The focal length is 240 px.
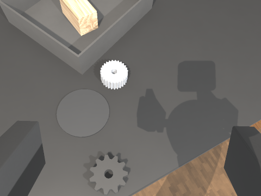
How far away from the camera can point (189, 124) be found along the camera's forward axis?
1.441 ft

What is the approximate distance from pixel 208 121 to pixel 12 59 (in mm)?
403

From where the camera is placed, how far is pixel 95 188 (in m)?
0.361

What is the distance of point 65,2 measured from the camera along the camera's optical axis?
48.7 centimetres

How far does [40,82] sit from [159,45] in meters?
0.257

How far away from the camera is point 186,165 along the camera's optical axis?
3.523 ft

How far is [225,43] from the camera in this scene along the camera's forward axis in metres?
0.534

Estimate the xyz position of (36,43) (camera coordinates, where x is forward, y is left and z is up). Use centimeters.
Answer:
(50.0, 19.6, 11.3)

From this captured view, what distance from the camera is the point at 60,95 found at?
0.450m

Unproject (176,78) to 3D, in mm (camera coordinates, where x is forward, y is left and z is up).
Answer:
(483, -94, 41)

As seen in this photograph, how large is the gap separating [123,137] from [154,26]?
0.892 ft

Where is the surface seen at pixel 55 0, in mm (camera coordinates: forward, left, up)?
(556, 174, 228)

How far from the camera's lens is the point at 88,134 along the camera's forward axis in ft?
1.359

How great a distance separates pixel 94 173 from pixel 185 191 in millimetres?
772

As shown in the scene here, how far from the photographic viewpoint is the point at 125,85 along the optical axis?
0.468m

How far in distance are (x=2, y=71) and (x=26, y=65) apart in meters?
0.044

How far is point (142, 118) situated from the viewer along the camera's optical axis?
438mm

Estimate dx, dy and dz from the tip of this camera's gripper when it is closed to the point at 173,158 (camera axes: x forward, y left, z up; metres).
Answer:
(0.310, -0.073, -0.084)

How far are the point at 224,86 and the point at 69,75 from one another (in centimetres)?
31.4
